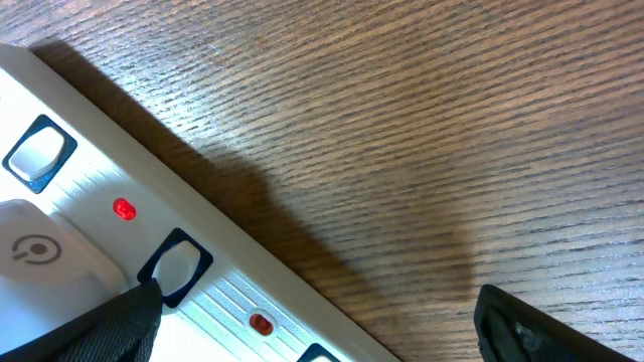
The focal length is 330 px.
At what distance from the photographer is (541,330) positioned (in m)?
0.07

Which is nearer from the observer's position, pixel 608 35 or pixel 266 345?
pixel 608 35

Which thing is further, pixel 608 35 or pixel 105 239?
pixel 105 239

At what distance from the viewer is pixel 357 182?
3.95 inches

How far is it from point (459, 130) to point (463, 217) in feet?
0.09

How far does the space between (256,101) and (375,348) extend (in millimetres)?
90

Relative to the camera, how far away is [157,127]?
4.37 inches

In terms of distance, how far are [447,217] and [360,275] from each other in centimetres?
3.4

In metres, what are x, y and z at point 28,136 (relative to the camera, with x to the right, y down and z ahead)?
(-0.088, -0.013, 0.098)

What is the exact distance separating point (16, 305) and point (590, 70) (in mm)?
151

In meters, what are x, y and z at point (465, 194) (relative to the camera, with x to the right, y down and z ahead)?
(0.042, 0.004, 0.094)

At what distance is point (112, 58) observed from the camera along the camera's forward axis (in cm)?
10.8

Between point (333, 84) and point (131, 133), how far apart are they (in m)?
0.07

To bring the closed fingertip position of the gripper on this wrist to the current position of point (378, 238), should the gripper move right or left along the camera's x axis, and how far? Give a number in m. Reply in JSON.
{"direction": "right", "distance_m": 0.019}

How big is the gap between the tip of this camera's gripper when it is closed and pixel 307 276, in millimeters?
19

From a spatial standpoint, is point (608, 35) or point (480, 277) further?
point (480, 277)

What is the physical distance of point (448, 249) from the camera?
99 millimetres

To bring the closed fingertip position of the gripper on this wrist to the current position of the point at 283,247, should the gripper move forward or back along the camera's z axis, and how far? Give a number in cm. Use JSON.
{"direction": "forward", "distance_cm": 1.7}

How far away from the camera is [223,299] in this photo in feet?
0.32

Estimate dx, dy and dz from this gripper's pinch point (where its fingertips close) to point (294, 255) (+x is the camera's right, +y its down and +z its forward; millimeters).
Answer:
(-8, -9, 17)

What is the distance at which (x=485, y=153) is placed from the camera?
3.55 inches

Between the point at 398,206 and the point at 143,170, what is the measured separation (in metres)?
0.08

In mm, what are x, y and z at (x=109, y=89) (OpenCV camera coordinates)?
(-72, -31, 111)

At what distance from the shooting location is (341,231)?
106 mm

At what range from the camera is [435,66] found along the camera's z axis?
3.44 inches
